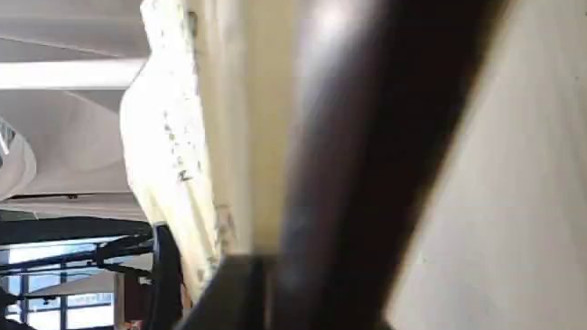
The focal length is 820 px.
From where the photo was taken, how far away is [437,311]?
0.56 meters

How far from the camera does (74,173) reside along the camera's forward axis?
2.86m

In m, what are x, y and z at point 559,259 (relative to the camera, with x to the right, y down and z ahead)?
(0.125, 0.044, 0.392)

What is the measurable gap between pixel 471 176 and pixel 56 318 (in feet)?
15.13

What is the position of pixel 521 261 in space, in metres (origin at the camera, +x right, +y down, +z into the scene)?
(0.118, 0.050, 0.431)

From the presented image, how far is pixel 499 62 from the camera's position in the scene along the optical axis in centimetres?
43.4

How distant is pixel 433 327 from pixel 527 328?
0.15 meters

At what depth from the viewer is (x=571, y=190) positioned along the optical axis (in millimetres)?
375

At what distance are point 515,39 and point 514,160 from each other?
6.2 centimetres

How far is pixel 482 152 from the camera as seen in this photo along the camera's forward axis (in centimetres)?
46.5

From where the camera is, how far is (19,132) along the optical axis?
260.4 centimetres

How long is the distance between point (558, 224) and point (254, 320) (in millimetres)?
318

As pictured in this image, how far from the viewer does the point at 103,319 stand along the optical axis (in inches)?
188.31

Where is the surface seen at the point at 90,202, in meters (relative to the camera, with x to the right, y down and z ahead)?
(-0.766, 0.141, 3.104)

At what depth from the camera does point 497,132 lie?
444 millimetres

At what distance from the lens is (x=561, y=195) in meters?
0.38
